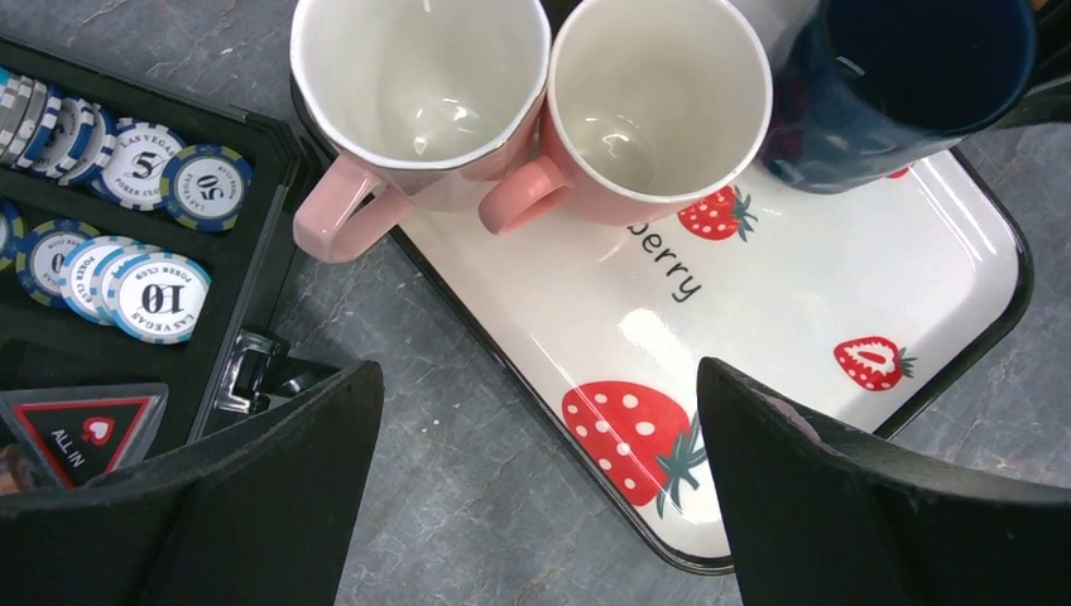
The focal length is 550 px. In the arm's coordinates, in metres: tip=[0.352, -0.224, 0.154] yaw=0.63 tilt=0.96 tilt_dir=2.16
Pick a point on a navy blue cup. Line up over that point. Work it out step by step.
Navy blue cup: pixel (904, 72)
Spot straight below the gripper: (525, 361)
Offset right in the picture ≈ 0.182 m
Offset up in the picture ≈ 0.137 m
Picture right, in the arm's axes = (cos(yaw), sin(yaw)) = (cos(0.63), sin(0.63)) = (0.808, 0.589)
Picture up, in the arm's axes = (-sin(yaw), cos(yaw)) = (-0.589, 0.808)
Move = offset right × picture right + offset up × picture up = 0.182 × (0.808, 0.589) + 0.137 × (-0.589, 0.808) = (0.066, 0.218) m
New position = tip + move = (0.352, -0.224) + (0.066, 0.218) = (0.418, -0.006) m
Length of the move = √(0.066² + 0.218²) = 0.228 m
Already lined up (within 0.02 m)? 0.228 ≥ 0.02, so no
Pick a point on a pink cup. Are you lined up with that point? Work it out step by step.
Pink cup: pixel (659, 97)
Spot straight below the gripper: (525, 361)
Offset right in the picture ≈ 0.061 m
Offset up in the picture ≈ 0.121 m
Picture right, in the arm's axes = (cos(yaw), sin(yaw)) = (cos(0.63), sin(0.63)) = (0.808, 0.589)
Picture up, in the arm's axes = (-sin(yaw), cos(yaw)) = (-0.589, 0.808)
Move = offset right × picture right + offset up × picture up = 0.061 × (0.808, 0.589) + 0.121 × (-0.589, 0.808) = (-0.022, 0.134) m
New position = tip + move = (0.352, -0.224) + (-0.022, 0.134) = (0.330, -0.090) m
Length of the move = √((-0.022)² + 0.134²) = 0.136 m
Lined up (within 0.02 m)? 0.136 ≥ 0.02, so no
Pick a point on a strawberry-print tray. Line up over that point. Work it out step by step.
Strawberry-print tray: pixel (849, 293)
Spot straight below the gripper: (525, 361)
Offset right in the picture ≈ 0.181 m
Offset up in the picture ≈ 0.035 m
Picture right, in the arm's axes = (cos(yaw), sin(yaw)) = (cos(0.63), sin(0.63)) = (0.808, 0.589)
Picture up, in the arm's axes = (-sin(yaw), cos(yaw)) = (-0.589, 0.808)
Move = offset right × picture right + offset up × picture up = 0.181 × (0.808, 0.589) + 0.035 × (-0.589, 0.808) = (0.126, 0.135) m
New position = tip + move = (0.352, -0.224) + (0.126, 0.135) = (0.478, -0.089) m
Length of the move = √(0.126² + 0.135²) = 0.185 m
Already lined up (within 0.02 m)? 0.185 ≥ 0.02, so no
